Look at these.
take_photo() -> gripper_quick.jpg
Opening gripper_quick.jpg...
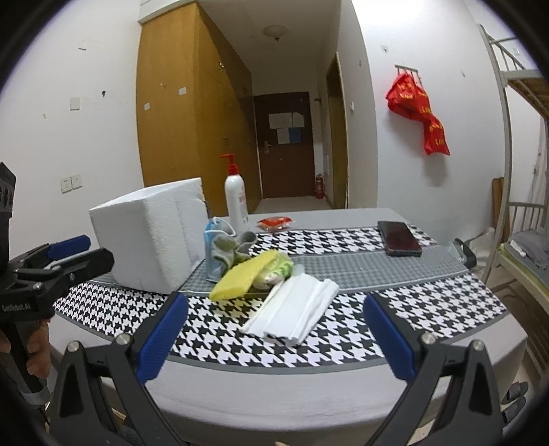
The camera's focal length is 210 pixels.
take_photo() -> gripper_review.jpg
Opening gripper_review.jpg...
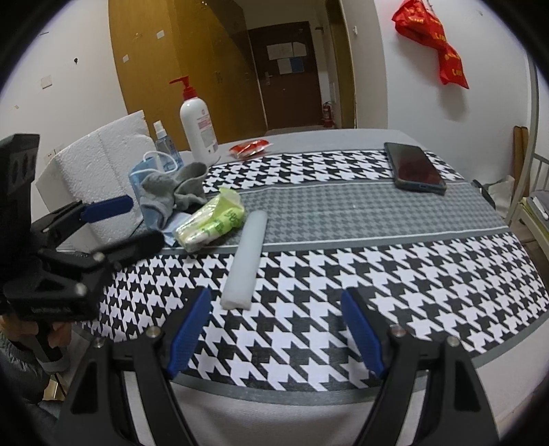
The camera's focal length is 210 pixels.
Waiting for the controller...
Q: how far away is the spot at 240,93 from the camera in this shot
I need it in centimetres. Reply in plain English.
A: The spot at 240,93 sits 219.9 cm from the camera.
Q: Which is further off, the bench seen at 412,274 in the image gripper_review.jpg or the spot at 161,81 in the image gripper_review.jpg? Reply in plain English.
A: Measured from the camera, the farther of the bench seen at 412,274 in the image gripper_review.jpg and the spot at 161,81 in the image gripper_review.jpg is the spot at 161,81 in the image gripper_review.jpg.
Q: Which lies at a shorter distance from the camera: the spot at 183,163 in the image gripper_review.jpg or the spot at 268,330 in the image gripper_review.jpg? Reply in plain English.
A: Of the two, the spot at 183,163 in the image gripper_review.jpg and the spot at 268,330 in the image gripper_review.jpg, the one nearest the camera is the spot at 268,330 in the image gripper_review.jpg.
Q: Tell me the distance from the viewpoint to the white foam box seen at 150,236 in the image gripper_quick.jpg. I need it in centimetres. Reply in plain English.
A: From where the picture was taken, the white foam box seen at 150,236 in the image gripper_quick.jpg is about 26.4 cm away.
